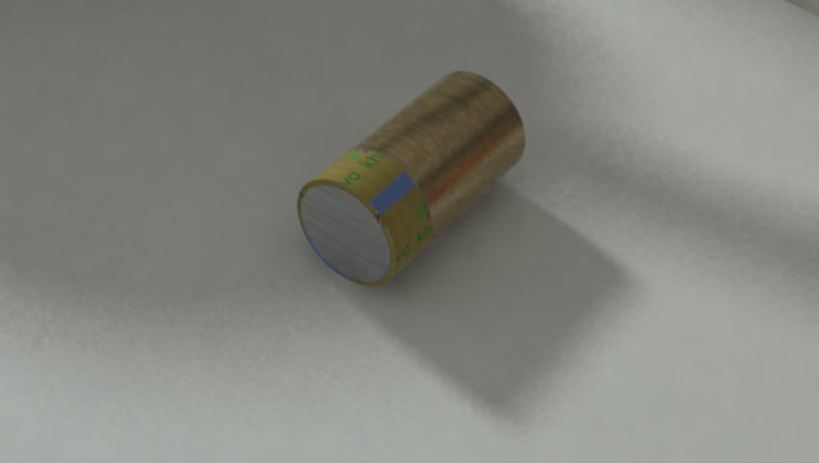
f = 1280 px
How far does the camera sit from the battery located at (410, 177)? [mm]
328mm
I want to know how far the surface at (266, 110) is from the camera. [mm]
395mm
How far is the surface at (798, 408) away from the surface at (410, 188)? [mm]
111mm
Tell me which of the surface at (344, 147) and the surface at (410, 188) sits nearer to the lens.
the surface at (410, 188)
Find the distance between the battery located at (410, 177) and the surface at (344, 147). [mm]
60mm
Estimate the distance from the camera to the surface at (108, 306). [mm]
332mm
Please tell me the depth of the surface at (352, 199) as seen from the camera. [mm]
322mm
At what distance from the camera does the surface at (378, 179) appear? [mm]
324mm
